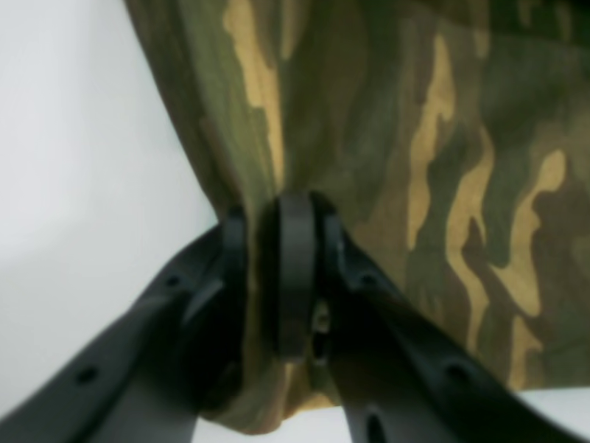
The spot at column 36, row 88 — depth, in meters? Approximately 0.12 m
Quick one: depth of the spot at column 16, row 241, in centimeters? Approximately 12 cm
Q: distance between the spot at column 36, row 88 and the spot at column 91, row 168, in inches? Approximately 1 in
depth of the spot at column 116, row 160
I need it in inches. Approximately 5 in
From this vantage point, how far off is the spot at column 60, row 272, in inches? Approximately 5 in
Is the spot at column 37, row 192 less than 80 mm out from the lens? No
